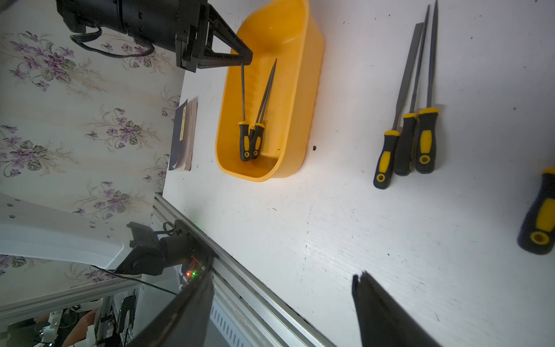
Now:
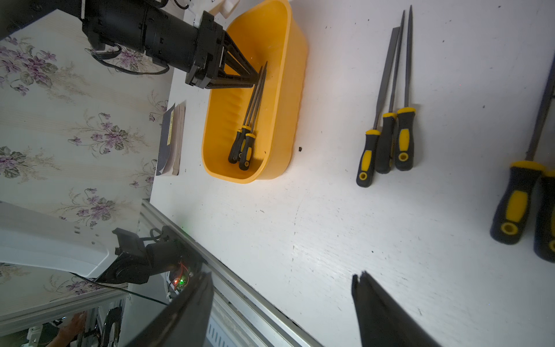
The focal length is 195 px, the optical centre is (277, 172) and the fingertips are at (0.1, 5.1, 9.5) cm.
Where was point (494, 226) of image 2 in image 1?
[522, 234]
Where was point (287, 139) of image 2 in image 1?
[301, 137]
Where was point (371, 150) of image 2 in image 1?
[390, 151]
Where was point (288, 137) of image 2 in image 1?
[303, 136]
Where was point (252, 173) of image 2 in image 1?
[266, 172]
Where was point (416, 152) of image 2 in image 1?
[438, 154]
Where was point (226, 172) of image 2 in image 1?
[239, 170]
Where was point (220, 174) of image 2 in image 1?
[233, 172]
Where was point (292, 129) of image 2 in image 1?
[306, 128]
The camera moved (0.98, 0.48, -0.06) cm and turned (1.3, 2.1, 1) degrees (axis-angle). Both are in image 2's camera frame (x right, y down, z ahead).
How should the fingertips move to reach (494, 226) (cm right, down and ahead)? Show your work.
In image 1: (522, 234)
Lens distortion: small
Corrected for the turn = (522, 234) rotated by (-1.3, -2.1, -1) degrees = (507, 232)
Disparity in x = 507 - 494 = 13 px
Pixels from centre = 507 - 277 = 230 px
Depth = (focal length × move right - pixels from centre × move ahead) / disparity = (195 × 0.98 - 230 × (-0.06)) / 13 = (191.1 - (-13.8)) / 13 = 204.9 / 13 = 15.8 cm
Right of the camera ≈ 17.6 cm
Down from the camera ≈ 4.1 cm
Offset = (right, down, depth) - fingertips = (17.6, 4.1, 15.8) - (0.1, 5.1, 9.5) = (17.5, -1.0, 6.3) cm
Would closing now pinch that exact spot? no
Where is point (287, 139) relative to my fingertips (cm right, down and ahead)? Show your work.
In image 1: (301, 137)
Lens distortion: small
Corrected for the turn = (301, 137) rotated by (-1.3, -2.1, -1) degrees = (293, 141)
Disparity in x = 293 - 287 = 6 px, too small to triangulate
Depth ≈ 27.3 cm
Right of the camera ≈ 1.3 cm
Down from the camera ≈ -4.3 cm
Offset = (right, down, depth) - fingertips = (1.3, -4.3, 27.3) - (0.1, 5.1, 9.5) = (1.2, -9.4, 17.8) cm
Would closing now pinch that exact spot? no
